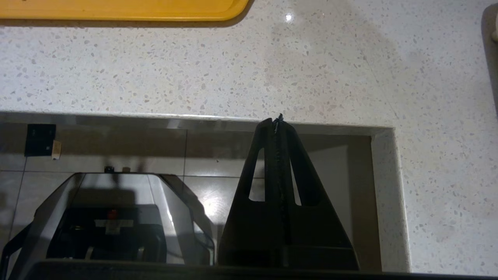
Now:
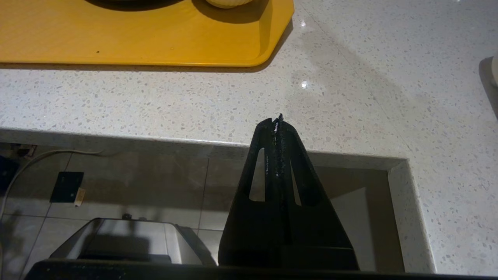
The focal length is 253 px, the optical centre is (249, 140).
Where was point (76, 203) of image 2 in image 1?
[54, 156]
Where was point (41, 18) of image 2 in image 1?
out of view
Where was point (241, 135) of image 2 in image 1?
[214, 107]
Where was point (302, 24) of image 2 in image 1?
out of view
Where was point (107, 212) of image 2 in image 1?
[88, 164]
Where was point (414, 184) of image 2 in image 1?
[397, 155]
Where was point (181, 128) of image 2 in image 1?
[145, 101]
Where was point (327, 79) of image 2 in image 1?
[313, 34]
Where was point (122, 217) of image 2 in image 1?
[104, 169]
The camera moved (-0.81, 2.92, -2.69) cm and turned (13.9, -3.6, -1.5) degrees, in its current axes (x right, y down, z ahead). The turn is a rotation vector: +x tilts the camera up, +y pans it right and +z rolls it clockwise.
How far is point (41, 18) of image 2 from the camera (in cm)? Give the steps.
Same point in image 1: out of view, so can't triangulate
Depth by eye ≈ 28.8 cm
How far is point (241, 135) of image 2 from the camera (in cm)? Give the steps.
Same point in image 1: (214, 107)
Lens distortion: small
With the camera's turn undone = (214, 107) rotated by (-13.9, 3.6, 1.5) degrees = (230, 168)
Disparity in y = 168 - 135 = 33 px
Pixels from centre = 168 - 140 = 28 px
Depth = (focal length * move down - pixels from centre * move ahead) / disparity = (253 * 2.92 - 28 * (-2.69)) / 33 = (738.76 - (-75.32)) / 33 = 814.08 / 33 = 24.7 cm
